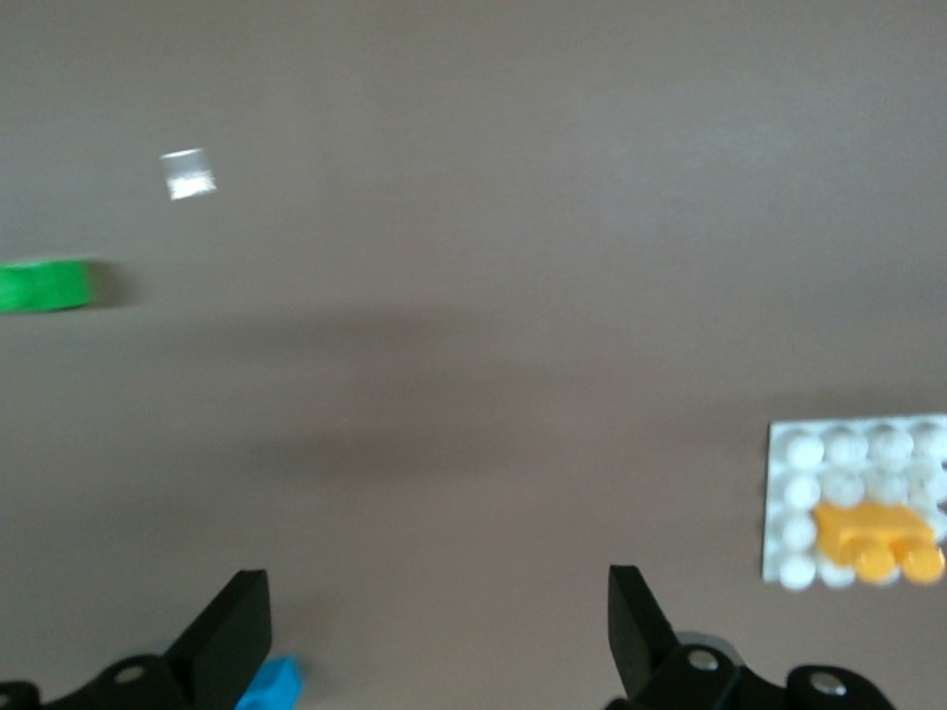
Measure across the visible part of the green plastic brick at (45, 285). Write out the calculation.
Physical size ≈ 3.1 cm
Opposite edges: (45, 262), (45, 309)
Size in the image = 309 − 262 = 47 px
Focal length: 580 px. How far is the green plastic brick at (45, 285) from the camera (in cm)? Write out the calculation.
Distance from the camera = focal length × physical size ÷ size in the image = 580 × 3.1 ÷ 47 = 38.3 cm
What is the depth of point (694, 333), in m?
0.409
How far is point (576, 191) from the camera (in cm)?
38.9
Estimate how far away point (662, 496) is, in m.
0.436
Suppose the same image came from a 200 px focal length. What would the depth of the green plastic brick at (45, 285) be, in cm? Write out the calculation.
Distance from the camera = focal length × physical size ÷ size in the image = 200 × 3.1 ÷ 47 = 13.2 cm
